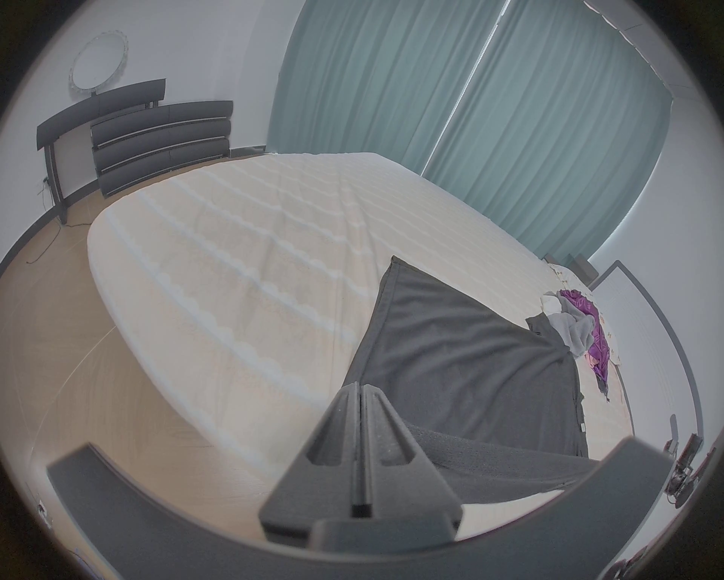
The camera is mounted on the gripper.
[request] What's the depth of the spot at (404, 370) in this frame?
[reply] 8.1 in.
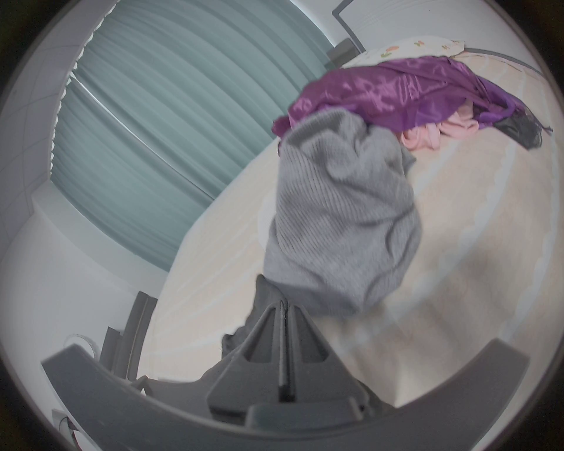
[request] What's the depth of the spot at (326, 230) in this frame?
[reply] 4.6 in.
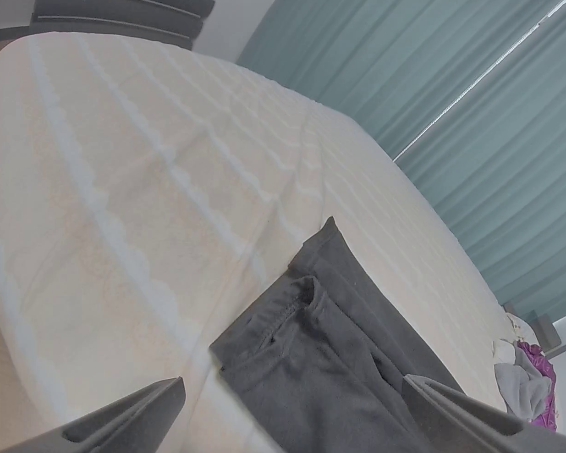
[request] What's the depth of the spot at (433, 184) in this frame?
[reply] 56.7 in.
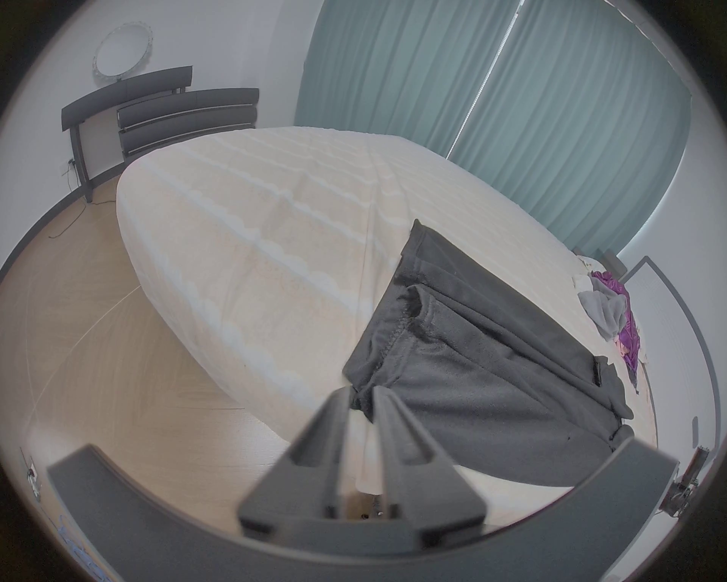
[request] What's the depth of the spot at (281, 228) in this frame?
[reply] 7.1 in.
